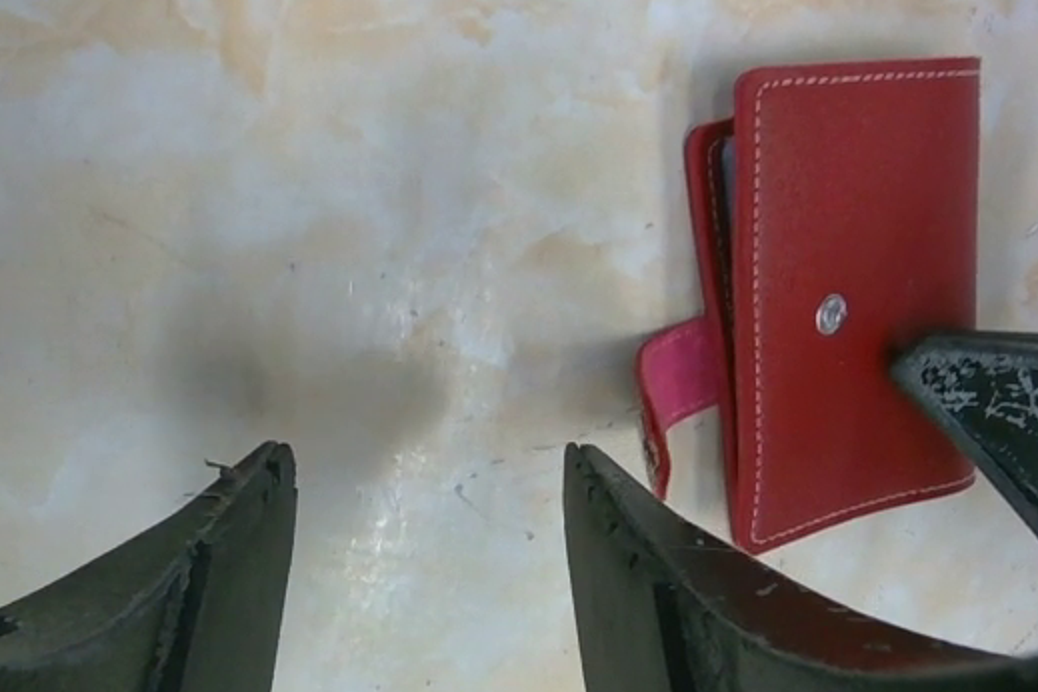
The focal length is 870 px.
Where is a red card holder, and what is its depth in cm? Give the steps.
Pixel: (839, 235)
Edges: (803, 535), (809, 67)
Size in pixels = sqrt((809 - 803)**2 + (535 - 67)**2) = 468 px
Actual size ~ 10.2 cm
Depth = focal length * actual size / size in pixels = 870 * 10.2 / 468 = 19.0 cm
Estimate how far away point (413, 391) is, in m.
0.170
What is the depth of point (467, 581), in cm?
18.3
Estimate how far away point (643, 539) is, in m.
0.100
